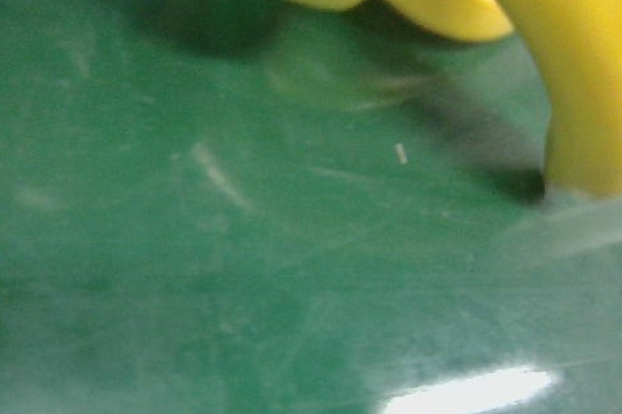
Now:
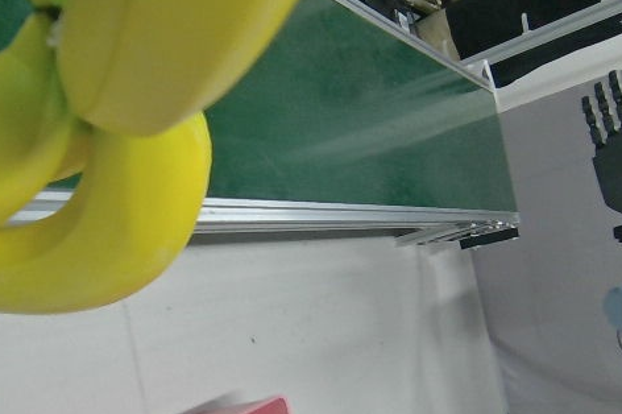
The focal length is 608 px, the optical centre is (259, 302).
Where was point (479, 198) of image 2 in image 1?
out of view
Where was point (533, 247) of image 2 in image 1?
out of view
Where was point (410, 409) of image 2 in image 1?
out of view
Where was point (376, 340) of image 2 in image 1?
out of view
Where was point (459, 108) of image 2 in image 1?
out of view
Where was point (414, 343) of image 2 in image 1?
out of view
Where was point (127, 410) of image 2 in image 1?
out of view
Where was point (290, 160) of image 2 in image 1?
out of view
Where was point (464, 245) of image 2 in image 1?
out of view
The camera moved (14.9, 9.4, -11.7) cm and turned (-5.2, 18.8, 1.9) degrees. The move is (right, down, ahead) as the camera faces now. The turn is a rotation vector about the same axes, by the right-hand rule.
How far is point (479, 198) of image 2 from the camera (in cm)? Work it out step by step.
Match in image 1: out of view, so can't triangulate
Estimated depth ≈ 107.1 cm
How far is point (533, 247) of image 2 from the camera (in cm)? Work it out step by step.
Match in image 1: out of view, so can't triangulate
Estimated depth ≈ 150.9 cm
